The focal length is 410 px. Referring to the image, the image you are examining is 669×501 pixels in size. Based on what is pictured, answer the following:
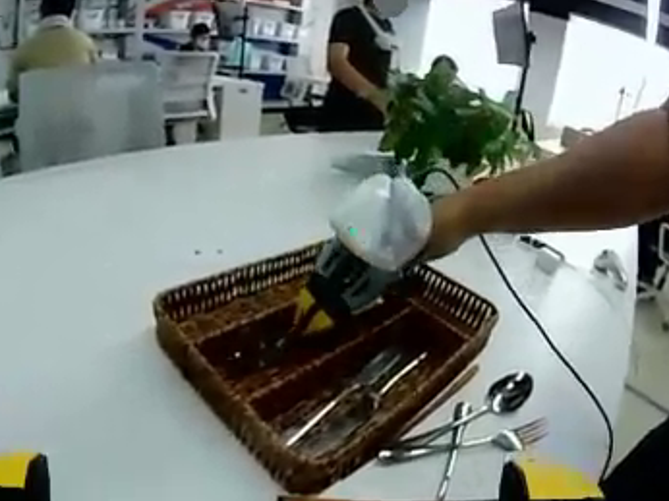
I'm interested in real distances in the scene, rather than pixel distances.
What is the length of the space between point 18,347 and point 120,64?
1004 mm

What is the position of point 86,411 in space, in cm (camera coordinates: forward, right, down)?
(30.1, -22.3, 14.7)

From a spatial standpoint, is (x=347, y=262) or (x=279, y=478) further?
(x=347, y=262)

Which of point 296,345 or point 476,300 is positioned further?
point 476,300

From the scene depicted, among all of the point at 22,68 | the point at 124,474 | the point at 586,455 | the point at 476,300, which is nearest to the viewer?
the point at 124,474

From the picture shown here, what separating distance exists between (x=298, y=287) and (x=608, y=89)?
4.996 metres

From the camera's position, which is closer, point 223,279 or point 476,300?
point 223,279

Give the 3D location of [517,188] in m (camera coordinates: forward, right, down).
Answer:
(0.345, 0.168, -0.057)

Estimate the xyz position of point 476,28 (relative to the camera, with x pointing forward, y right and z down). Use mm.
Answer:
(4668, 1987, -2954)

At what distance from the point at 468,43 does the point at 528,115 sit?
2160 millimetres

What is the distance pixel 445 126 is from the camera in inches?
32.21

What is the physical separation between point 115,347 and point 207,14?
16.715ft

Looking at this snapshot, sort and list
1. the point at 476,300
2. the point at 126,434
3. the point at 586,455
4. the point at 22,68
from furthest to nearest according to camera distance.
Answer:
the point at 22,68 > the point at 476,300 > the point at 586,455 > the point at 126,434

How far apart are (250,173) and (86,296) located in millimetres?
572

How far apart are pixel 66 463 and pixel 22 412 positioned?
78mm

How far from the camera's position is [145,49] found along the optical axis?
398.2 cm

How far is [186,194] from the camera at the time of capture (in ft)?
2.545

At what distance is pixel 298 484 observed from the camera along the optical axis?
11.01 inches

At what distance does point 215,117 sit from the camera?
9.574 feet

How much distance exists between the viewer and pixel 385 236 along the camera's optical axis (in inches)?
12.86

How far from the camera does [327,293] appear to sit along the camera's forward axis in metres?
0.419

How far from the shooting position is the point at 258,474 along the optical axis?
0.295 metres

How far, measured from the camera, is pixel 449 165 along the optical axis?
2.935 ft
